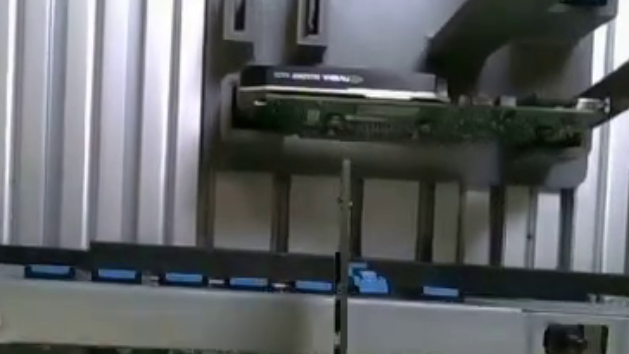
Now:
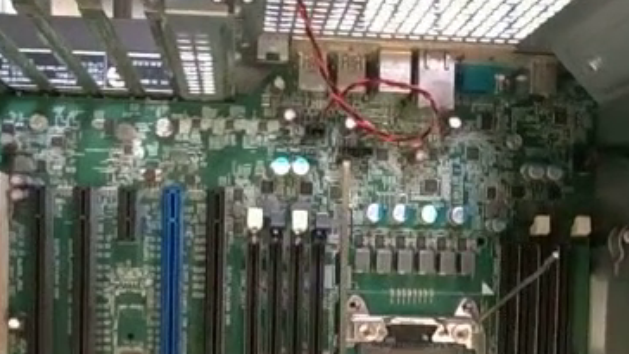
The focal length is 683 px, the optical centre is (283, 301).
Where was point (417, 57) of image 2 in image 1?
hidden
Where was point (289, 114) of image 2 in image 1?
out of view
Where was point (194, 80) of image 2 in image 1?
hidden
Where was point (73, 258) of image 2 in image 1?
out of view
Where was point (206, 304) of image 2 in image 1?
out of view
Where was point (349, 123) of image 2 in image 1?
out of view
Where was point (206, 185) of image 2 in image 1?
out of view
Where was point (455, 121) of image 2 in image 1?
out of view
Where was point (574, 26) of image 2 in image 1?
out of view
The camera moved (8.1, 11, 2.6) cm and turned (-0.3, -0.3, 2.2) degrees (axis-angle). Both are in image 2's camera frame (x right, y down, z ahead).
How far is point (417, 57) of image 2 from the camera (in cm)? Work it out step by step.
Same point in image 1: hidden, so can't triangulate
Estimated depth ≈ 30.6 cm
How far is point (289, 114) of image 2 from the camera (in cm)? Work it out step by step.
Same point in image 1: out of view, so can't triangulate
Estimated depth ≈ 31.9 cm
